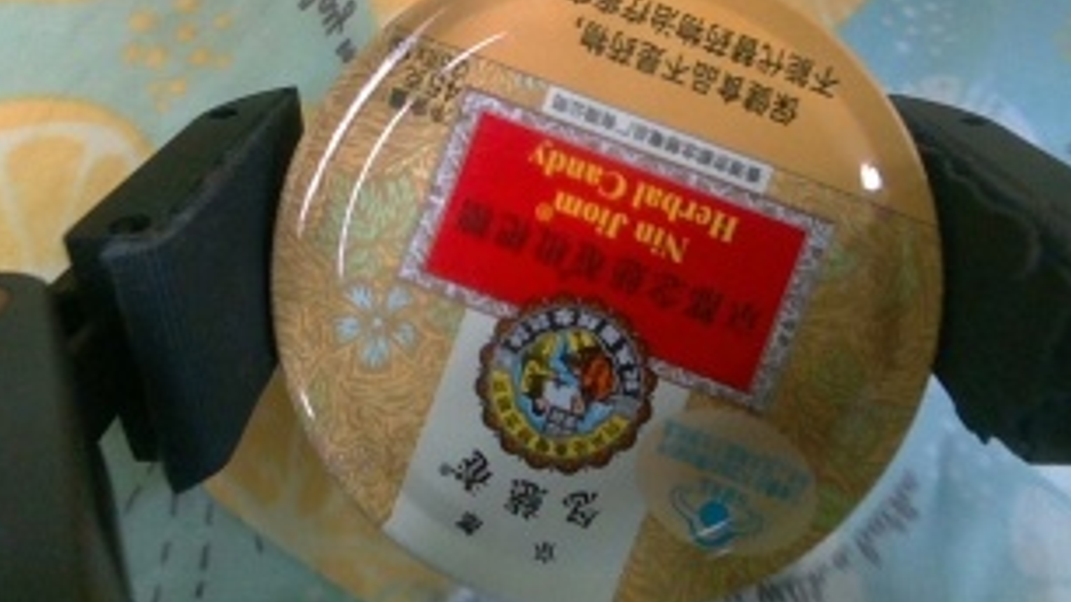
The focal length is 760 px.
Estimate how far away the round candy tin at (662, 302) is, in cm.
7.4
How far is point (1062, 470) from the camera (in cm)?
10.9
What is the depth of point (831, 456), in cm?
7.5
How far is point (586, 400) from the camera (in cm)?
7.3
